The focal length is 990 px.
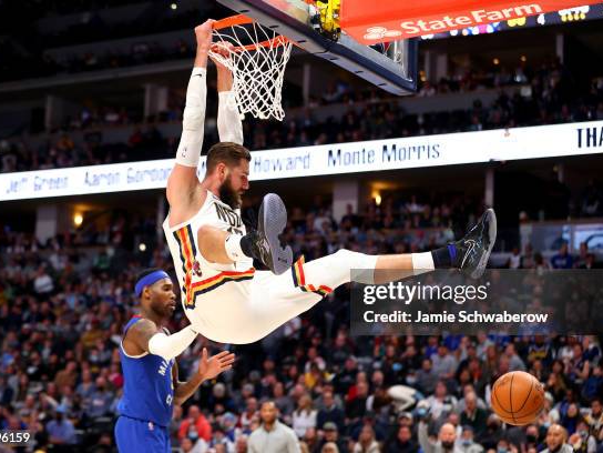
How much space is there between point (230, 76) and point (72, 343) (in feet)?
45.1

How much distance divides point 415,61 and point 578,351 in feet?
21.6

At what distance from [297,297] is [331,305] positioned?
1112 cm

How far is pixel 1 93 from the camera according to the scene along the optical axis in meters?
31.5

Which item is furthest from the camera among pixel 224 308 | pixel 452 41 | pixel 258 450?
pixel 452 41

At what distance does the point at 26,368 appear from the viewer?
1993cm

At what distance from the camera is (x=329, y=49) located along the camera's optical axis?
734 cm

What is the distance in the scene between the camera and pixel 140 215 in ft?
101

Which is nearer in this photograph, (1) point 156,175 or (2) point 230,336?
(2) point 230,336

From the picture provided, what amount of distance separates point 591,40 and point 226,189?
1951cm

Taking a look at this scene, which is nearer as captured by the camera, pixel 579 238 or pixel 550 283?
pixel 550 283

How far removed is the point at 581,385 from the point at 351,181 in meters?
12.5

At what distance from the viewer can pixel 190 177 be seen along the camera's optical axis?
6.48m

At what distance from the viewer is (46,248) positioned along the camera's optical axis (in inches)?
1062

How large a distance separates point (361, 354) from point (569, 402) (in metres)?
4.31

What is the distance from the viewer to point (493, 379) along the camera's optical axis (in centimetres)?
1346

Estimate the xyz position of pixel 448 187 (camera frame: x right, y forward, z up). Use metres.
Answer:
(3.79, 25.63, 1.02)

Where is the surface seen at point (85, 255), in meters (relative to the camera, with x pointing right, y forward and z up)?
(-5.43, 24.89, -0.74)

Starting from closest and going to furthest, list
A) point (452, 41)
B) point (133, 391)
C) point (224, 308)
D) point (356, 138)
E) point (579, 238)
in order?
point (224, 308), point (133, 391), point (579, 238), point (356, 138), point (452, 41)

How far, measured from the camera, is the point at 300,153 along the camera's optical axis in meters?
17.7

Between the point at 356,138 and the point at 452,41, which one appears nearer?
the point at 356,138

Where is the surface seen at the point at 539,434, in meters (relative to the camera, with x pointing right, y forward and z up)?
(2.86, 11.94, -2.50)

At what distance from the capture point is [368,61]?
781cm
